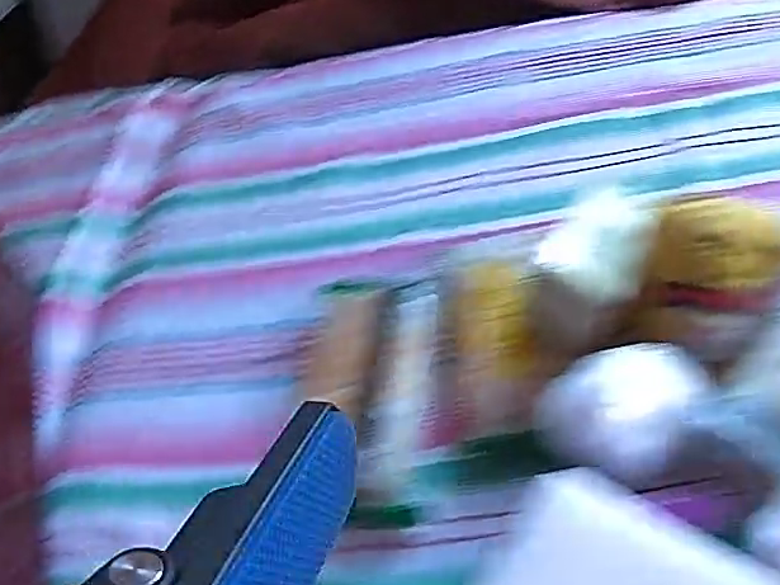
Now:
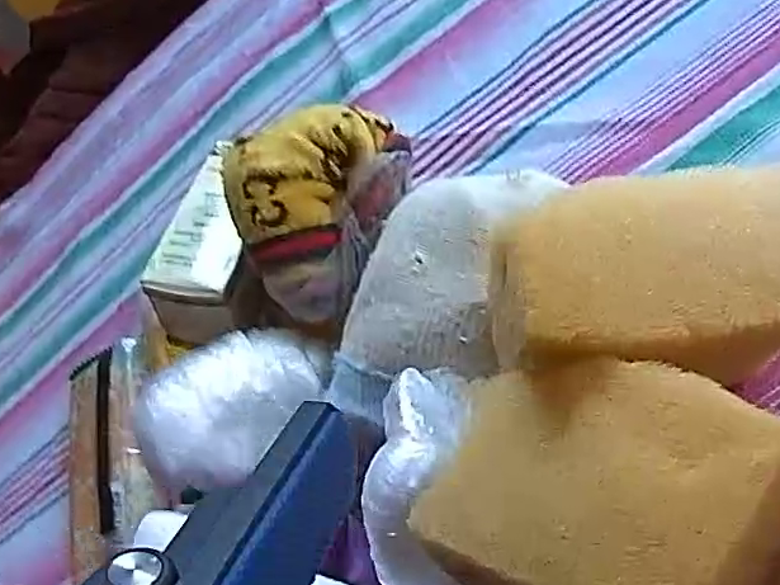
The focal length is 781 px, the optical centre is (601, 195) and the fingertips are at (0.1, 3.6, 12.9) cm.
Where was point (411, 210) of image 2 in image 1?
out of view
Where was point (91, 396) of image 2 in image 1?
[363, 317]
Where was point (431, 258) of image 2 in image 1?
out of view
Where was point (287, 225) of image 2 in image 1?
[718, 283]
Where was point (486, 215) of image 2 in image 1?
out of view
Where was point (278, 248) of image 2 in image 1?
[702, 295]
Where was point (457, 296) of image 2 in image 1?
out of view
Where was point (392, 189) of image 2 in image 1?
out of view
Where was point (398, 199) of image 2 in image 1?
out of view
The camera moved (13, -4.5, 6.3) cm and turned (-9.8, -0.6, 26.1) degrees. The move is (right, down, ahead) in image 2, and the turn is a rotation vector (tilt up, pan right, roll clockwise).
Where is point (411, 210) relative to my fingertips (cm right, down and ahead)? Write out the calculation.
Same point in image 1: out of view, so can't triangulate
Estimated depth ~ 20.0 cm
Right of the camera = (x - centre x) * depth / focal length = (411 - 601) * 20.0 / 781 = -4.9 cm
Down from the camera = (y - centre y) * depth / focal length = (210 - 195) * 20.0 / 781 = 0.4 cm
Offset = (right, down, depth) - fingertips = (-4.9, 0.4, 20.0) - (0.1, 3.6, 12.9) = (-5.0, -3.2, 7.1) cm
Between the fingers? no
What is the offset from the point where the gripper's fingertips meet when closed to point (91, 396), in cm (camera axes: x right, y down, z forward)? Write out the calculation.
Same point in image 1: (363, 317)
Lens distortion: too large to triangulate
Estimated depth ~ 25.5 cm
Right of the camera ~ -20.3 cm
Down from the camera ~ 8.0 cm
Offset = (right, down, depth) - fingertips = (-20.3, 8.0, 25.5) - (0.1, 3.6, 12.9) = (-20.4, 4.4, 12.6) cm
Between the fingers? no
